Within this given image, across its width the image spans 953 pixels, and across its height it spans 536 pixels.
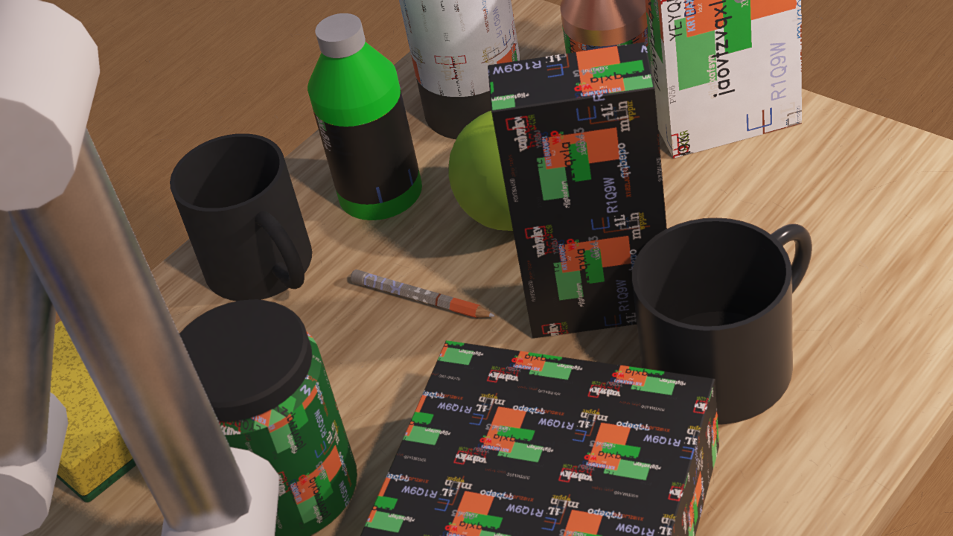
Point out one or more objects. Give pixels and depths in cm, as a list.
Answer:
- bottle [362, 123]: 102.7 cm
- mug [249, 229]: 100.5 cm

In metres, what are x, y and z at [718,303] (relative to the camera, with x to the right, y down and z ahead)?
(0.149, 0.022, 0.969)

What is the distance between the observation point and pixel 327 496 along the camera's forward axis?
0.887m

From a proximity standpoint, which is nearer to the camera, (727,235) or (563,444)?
(563,444)

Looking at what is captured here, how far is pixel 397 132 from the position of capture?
41.29 inches

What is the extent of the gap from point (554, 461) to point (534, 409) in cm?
3.9

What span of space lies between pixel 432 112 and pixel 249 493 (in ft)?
1.431

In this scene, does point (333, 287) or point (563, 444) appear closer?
point (563, 444)

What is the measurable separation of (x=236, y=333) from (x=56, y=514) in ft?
0.618

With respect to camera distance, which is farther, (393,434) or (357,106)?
(357,106)

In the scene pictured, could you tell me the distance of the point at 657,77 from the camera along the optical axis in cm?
106.6

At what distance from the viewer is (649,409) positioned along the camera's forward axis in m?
0.853

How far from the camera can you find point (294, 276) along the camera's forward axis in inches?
39.31

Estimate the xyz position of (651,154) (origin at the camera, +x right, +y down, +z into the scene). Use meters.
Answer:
(0.098, -0.064, 0.884)

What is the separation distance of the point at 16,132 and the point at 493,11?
550 mm

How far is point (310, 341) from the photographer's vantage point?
86.4cm

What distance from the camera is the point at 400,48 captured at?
2.707 meters

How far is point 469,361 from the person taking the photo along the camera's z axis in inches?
35.33
